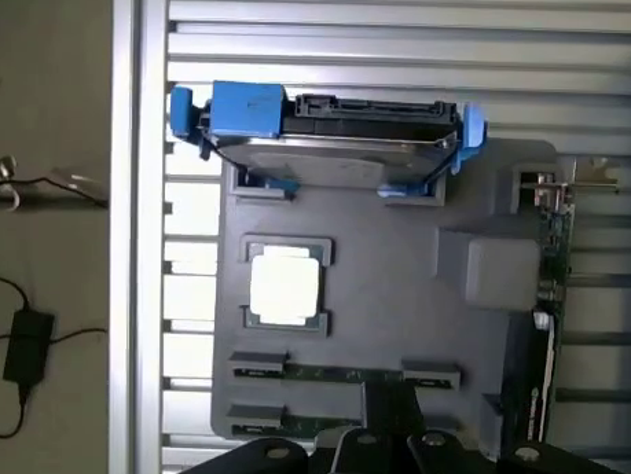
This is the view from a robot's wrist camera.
| the ram @ 330,371 depth from viewpoint | 353 mm |
| deeper object, the square processor @ 285,283 vs the surface at 248,452 | the square processor @ 285,283 |
| farther one between the surface at 91,54 and the grey holder @ 388,294 | the surface at 91,54 |
| the ram @ 330,371 ↔ the grey holder @ 388,294 distance | 63 mm |
